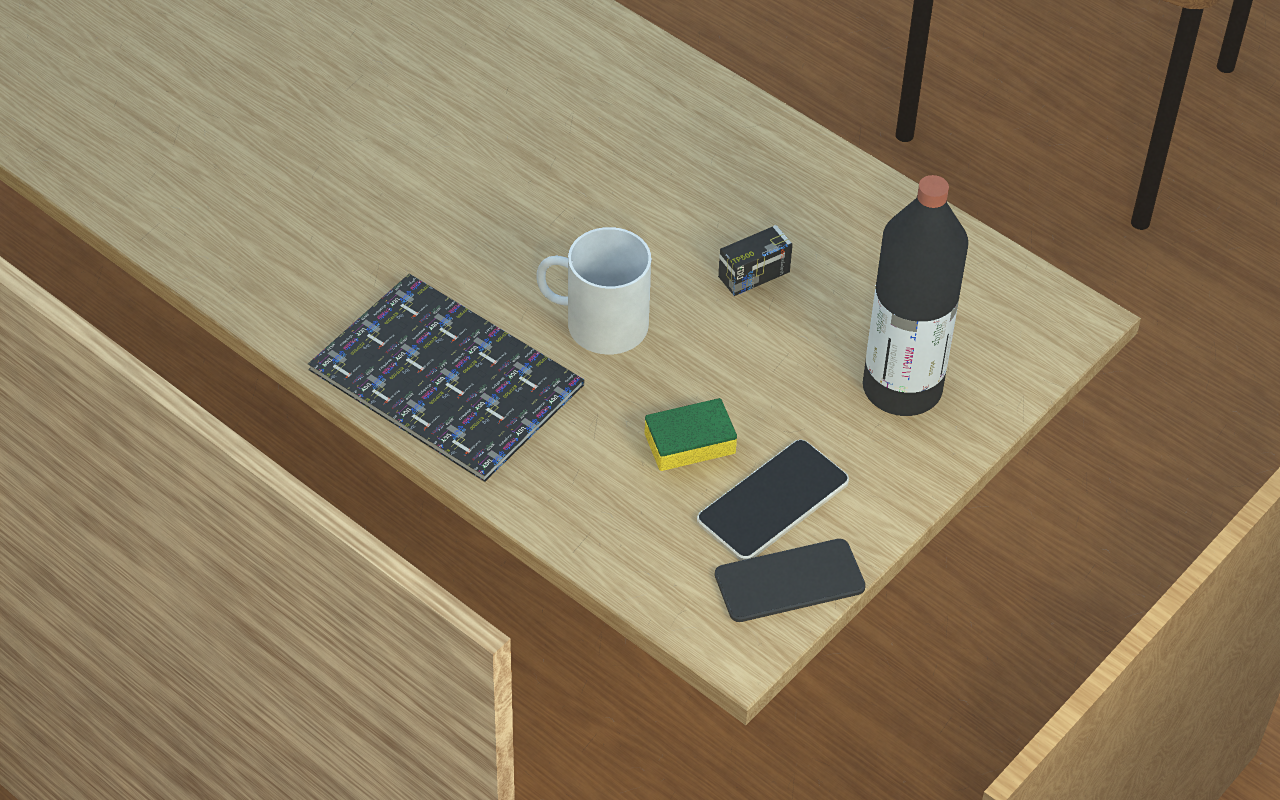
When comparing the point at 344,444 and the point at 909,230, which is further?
the point at 344,444

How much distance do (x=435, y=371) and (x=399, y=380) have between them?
4.1 centimetres

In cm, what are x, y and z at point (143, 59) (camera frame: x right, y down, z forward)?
(-59.8, -41.0, 317.8)

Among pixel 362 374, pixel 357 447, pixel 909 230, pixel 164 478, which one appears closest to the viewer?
pixel 164 478

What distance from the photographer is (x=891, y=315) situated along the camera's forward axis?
274.1cm

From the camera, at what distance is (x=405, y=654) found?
84.42 inches

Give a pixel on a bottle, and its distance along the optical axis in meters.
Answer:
(915, 303), 2.711 meters

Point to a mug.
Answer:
(604, 289)

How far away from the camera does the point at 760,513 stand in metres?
2.753

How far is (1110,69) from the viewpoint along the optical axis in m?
4.103

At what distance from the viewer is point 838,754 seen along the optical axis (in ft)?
10.825

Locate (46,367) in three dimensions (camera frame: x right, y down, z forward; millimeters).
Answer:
(-519, -28, 2305)

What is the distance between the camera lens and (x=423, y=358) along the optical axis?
287.4 centimetres

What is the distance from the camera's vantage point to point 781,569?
2.708 meters

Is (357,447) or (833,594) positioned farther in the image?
(357,447)

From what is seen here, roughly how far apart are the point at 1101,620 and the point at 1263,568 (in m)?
0.730

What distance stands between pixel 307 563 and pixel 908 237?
2.610 feet

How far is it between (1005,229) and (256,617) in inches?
72.53

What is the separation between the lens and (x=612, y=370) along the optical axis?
9.459ft
